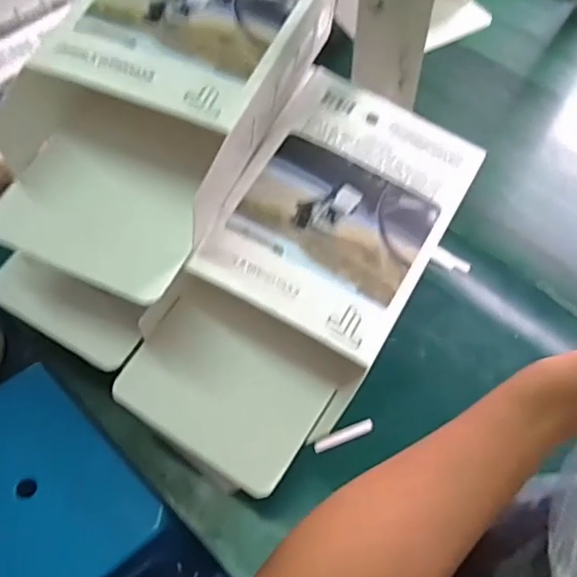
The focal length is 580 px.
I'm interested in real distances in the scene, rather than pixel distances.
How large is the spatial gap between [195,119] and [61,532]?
1.884 feet

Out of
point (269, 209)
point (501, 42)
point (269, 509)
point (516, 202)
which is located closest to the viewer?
point (269, 209)

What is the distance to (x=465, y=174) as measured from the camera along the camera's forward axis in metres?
0.376

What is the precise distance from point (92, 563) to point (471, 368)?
1.633 ft

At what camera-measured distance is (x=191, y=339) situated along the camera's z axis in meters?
0.400

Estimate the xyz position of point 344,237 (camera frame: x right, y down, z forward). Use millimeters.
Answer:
(34, -31, 352)

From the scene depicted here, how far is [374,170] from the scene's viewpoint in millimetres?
375

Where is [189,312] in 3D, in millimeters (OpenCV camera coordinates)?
(-70, 17, 407)

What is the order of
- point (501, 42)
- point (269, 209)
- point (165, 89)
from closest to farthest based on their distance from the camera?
point (165, 89)
point (269, 209)
point (501, 42)

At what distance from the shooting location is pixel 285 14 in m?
0.350

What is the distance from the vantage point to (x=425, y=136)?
0.391 meters

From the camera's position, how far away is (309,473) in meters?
0.431

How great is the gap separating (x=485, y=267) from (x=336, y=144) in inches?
8.09

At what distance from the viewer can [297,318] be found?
33.1 cm

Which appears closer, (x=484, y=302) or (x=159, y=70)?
(x=159, y=70)

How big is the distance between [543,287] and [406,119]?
0.688 ft

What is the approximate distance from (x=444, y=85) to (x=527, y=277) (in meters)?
0.256

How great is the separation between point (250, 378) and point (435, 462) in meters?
0.128

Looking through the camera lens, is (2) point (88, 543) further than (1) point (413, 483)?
Yes

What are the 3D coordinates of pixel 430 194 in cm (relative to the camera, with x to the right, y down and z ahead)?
(9.1, -6.0, 37.0)

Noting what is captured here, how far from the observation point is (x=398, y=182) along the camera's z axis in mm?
373

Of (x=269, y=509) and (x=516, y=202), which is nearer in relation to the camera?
(x=269, y=509)

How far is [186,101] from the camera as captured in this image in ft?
1.042
